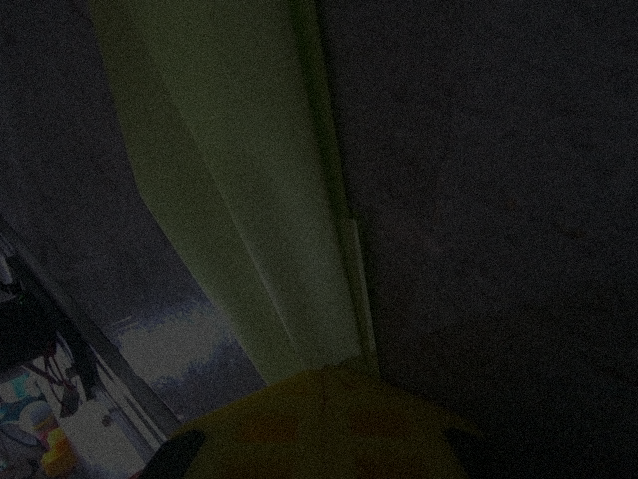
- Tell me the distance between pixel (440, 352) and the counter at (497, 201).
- roughly 0.030 meters
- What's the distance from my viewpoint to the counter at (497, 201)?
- roughly 0.054 meters
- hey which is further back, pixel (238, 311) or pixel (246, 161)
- pixel (238, 311)
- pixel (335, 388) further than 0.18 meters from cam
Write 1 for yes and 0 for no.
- 0
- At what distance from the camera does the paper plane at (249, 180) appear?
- roughly 0.087 meters
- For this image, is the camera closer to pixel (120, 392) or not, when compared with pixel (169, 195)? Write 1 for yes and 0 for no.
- 0
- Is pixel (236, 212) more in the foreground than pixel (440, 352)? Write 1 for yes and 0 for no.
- 0
